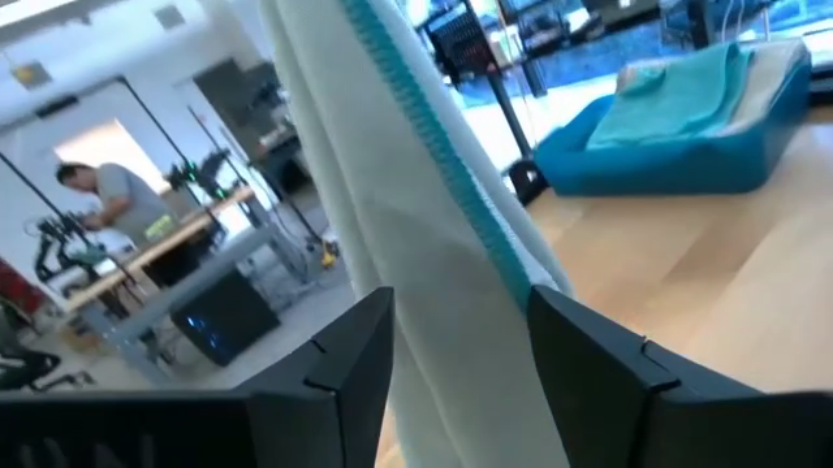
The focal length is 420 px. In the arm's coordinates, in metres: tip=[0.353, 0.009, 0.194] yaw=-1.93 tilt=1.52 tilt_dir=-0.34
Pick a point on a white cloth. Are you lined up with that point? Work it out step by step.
White cloth: pixel (454, 324)
Spot straight below the gripper: (472, 339)
Error right in the image ≈ -0.002 m
Error up in the image ≈ 0.003 m
Image right, in the arm's axes = (cos(yaw), sin(yaw)) = (cos(-1.93), sin(-1.93)) = (-0.352, -0.936)
Image up, in the arm's axes = (-sin(yaw), cos(yaw)) = (0.936, -0.352)
Move = error right * image right + error up * image up = -0.002 * (-0.352, -0.936) + 0.003 * (0.936, -0.352) = (0.004, 0.001) m
Goal = tip + move = (0.353, 0.009) + (0.004, 0.001) = (0.357, 0.010) m
Length of the move = sqrt(0.004^2 + 0.001^2) = 0.004 m
Lined up (within 0.02 m)? 0.004 < 0.02, so yes
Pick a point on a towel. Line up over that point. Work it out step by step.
Towel: pixel (458, 351)
Spot straight below the gripper: (472, 339)
Error right in the image ≈ -0.005 m
Error up in the image ≈ 0.001 m
Image right, in the arm's axes = (cos(yaw), sin(yaw)) = (cos(-1.93), sin(-1.93)) = (-0.352, -0.936)
Image up, in the arm's axes = (-sin(yaw), cos(yaw)) = (0.936, -0.352)
Move = error right * image right + error up * image up = -0.005 * (-0.352, -0.936) + 0.001 * (0.936, -0.352) = (0.003, 0.004) m
Goal = tip + move = (0.353, 0.009) + (0.003, 0.004) = (0.356, 0.013) m
Length of the move = sqrt(0.003^2 + 0.004^2) = 0.005 m
Lined up before moving (within 0.02 m)? 0.005 < 0.02, so yes
